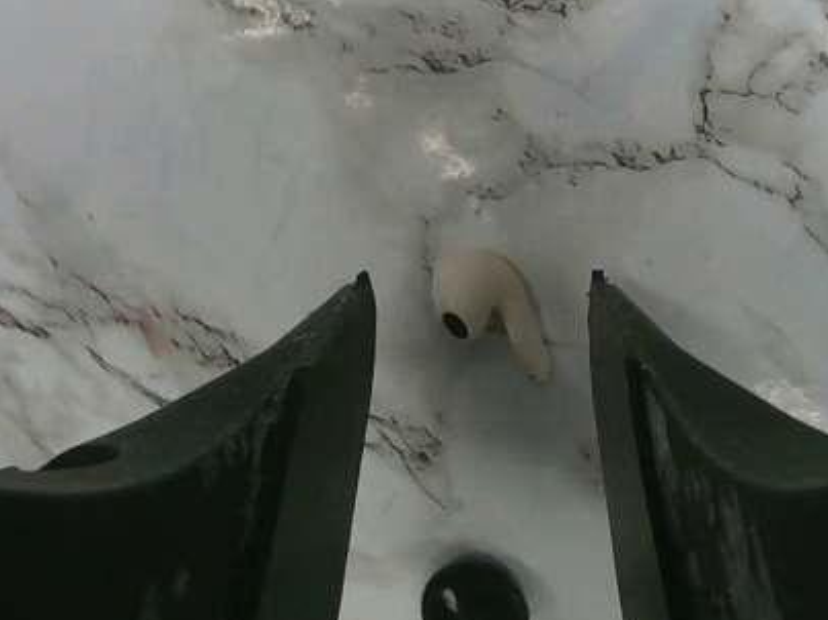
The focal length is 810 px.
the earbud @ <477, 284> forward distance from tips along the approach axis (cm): 1
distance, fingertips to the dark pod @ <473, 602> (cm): 7
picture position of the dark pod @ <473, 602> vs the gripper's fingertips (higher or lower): lower
